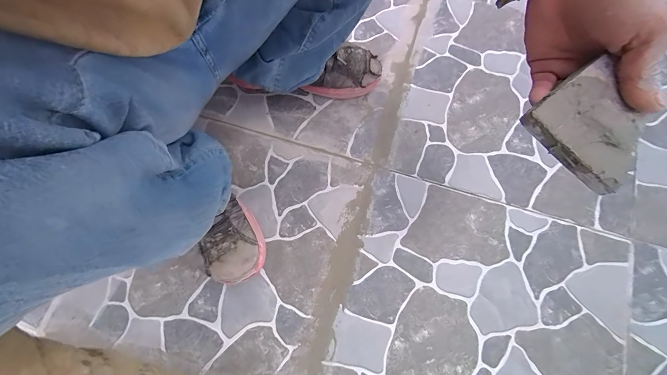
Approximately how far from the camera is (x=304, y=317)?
43.6cm

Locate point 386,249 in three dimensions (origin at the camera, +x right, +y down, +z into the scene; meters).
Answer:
(0.083, 0.096, 0.464)

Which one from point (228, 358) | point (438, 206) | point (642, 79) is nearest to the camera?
point (642, 79)

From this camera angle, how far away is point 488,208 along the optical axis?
1.569 ft

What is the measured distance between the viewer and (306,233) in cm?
47.3

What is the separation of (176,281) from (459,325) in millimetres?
423

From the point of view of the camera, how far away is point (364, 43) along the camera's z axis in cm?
58.5

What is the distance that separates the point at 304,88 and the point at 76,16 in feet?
1.313

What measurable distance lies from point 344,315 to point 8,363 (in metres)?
0.341

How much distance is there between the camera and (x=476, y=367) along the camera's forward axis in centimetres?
41.2

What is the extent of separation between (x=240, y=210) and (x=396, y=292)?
0.263 metres

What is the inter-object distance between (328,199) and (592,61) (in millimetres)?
352

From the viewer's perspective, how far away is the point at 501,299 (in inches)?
17.20

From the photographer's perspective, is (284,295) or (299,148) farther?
(299,148)

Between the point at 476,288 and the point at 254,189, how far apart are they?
14.83 inches

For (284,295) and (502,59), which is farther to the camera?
(502,59)

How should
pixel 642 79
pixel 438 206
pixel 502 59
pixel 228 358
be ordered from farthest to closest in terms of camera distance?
pixel 502 59 > pixel 438 206 > pixel 228 358 > pixel 642 79

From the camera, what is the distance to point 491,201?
0.481m

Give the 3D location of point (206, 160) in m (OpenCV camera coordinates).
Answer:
(-0.160, -0.034, 0.379)

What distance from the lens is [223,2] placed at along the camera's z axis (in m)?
0.312

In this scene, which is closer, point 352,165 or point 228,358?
point 228,358

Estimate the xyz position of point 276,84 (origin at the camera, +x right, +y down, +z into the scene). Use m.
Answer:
(-0.090, -0.165, 0.478)

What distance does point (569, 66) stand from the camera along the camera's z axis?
0.264 m
